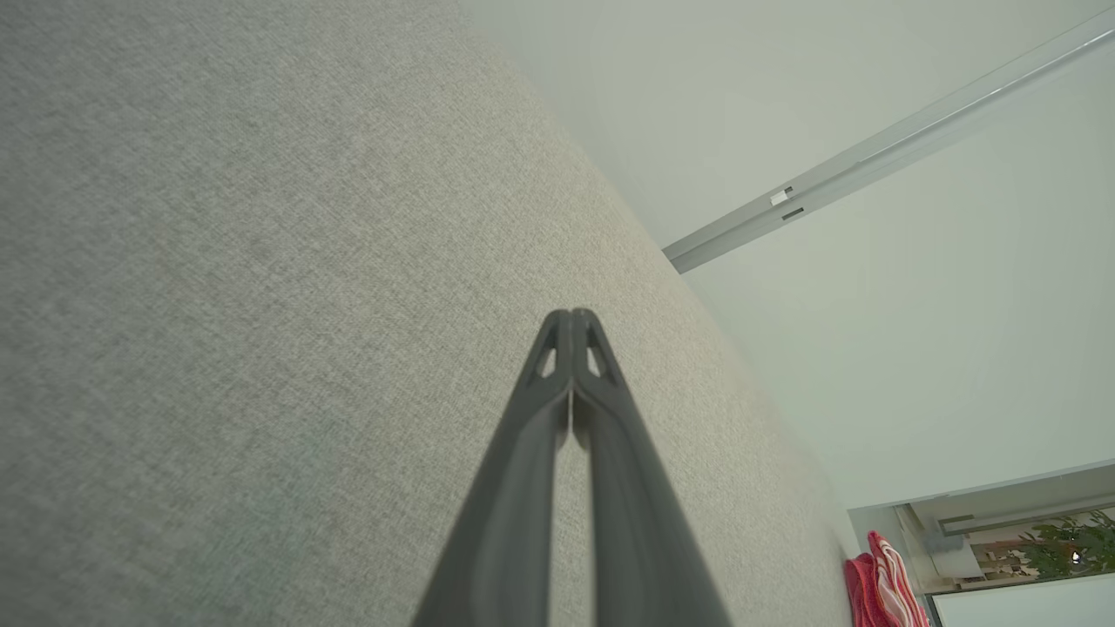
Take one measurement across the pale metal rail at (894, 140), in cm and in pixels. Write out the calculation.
Actual size ≈ 6.9 cm
Edges: (887, 127), (908, 166)
Size in the image = √((908 − 887)² + (166 − 127)²) = 44 px
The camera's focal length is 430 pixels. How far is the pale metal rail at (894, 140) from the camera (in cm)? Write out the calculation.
Depth = focal length × actual size ÷ size in the image = 430 × 6.9 ÷ 44 = 67.4 cm
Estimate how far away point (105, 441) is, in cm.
9.9
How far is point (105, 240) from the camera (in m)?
0.11
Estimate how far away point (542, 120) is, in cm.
36.1
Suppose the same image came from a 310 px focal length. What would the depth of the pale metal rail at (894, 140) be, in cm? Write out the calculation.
Depth = focal length × actual size ÷ size in the image = 310 × 6.9 ÷ 44 = 48.6 cm
